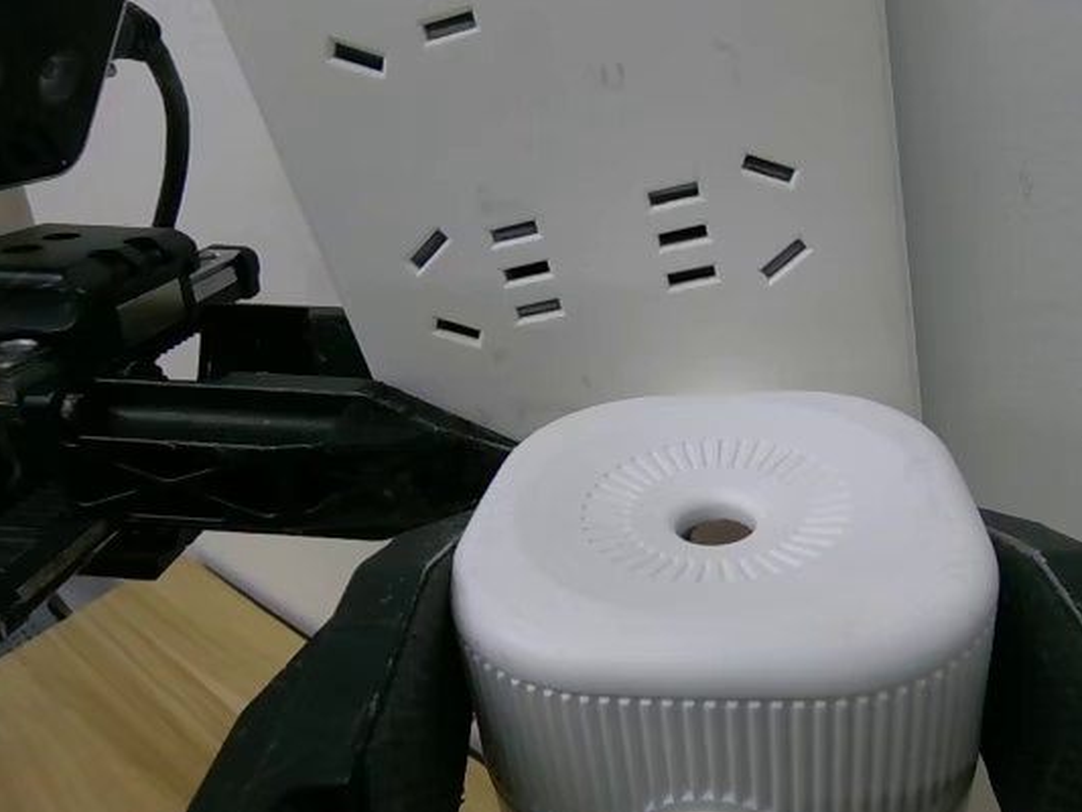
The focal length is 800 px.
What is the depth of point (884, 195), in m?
0.100
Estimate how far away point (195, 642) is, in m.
0.474
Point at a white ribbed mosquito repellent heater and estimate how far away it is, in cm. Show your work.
Pixel: (727, 599)
Edge pixels: (469, 666), (985, 666)
Size in pixels = 985 − 469 = 516 px
Physical size ≈ 4.7 cm
Distance = focal length × physical size / size in pixels = 800 × 4.7 / 516 = 7.3 cm
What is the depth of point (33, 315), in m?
0.115
